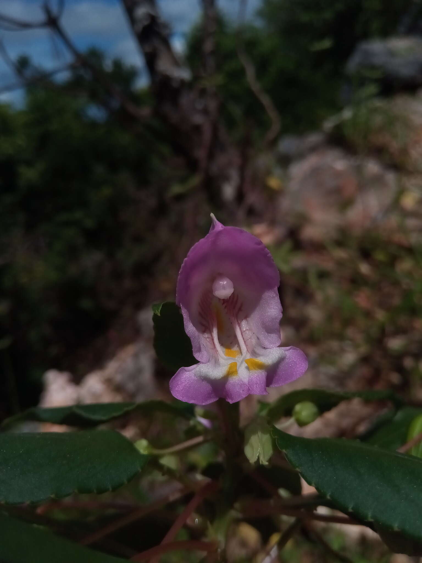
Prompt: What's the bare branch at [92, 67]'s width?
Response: 0.02 m

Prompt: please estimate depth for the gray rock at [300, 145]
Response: 2.77 m

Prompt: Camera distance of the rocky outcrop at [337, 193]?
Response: 2.37 m

